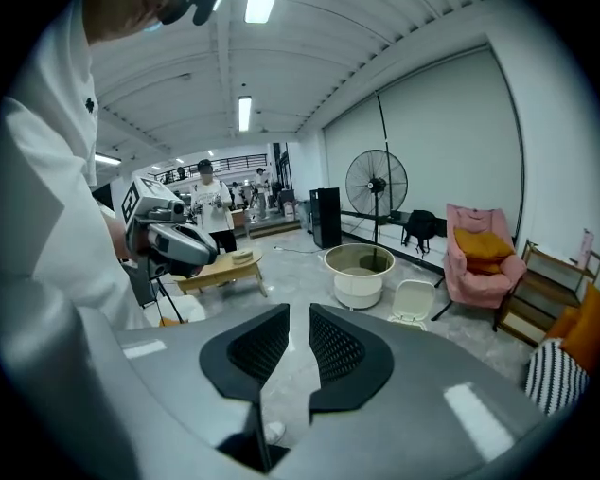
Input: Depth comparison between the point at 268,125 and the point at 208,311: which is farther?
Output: point at 268,125
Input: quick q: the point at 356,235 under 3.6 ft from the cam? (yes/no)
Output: no
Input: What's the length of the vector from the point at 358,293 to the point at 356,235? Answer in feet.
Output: 5.9
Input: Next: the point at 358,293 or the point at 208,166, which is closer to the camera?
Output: point at 358,293
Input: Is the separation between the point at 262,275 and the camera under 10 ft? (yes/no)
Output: yes
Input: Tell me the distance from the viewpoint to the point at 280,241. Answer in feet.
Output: 10.5
